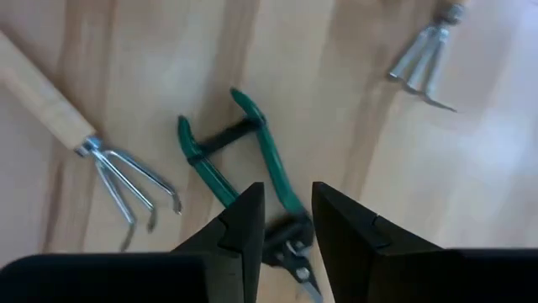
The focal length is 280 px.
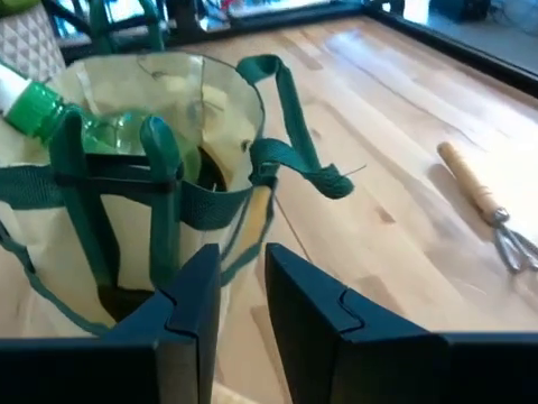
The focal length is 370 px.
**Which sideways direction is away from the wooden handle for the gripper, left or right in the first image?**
Right

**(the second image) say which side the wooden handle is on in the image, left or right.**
Right

